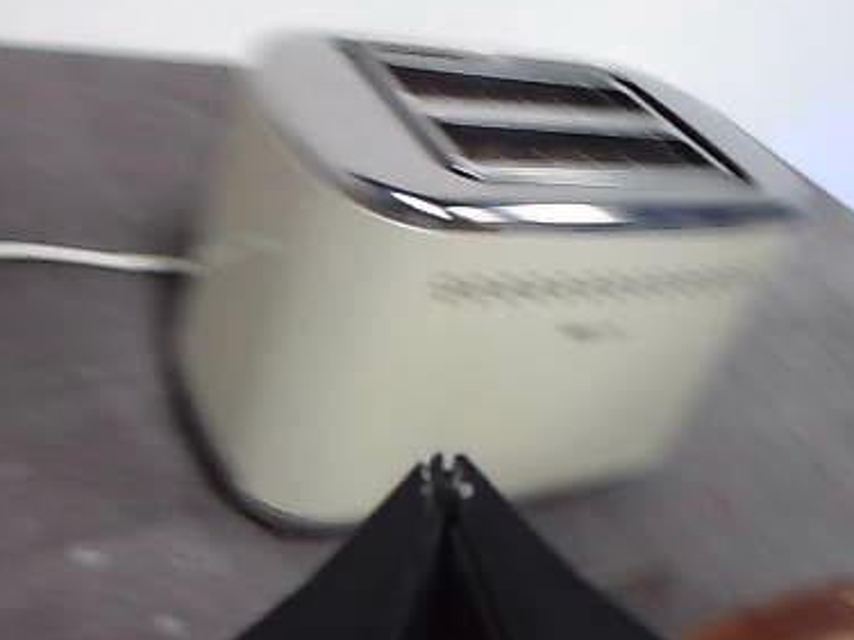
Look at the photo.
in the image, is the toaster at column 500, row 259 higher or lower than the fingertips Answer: Higher
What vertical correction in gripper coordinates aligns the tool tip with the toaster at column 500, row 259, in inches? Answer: Down: 2.0 in
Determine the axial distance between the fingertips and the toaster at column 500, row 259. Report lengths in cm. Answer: ~23.6 cm
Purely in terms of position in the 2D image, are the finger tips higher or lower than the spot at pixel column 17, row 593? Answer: Higher
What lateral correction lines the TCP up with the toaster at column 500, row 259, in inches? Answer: Right: 0.8 in
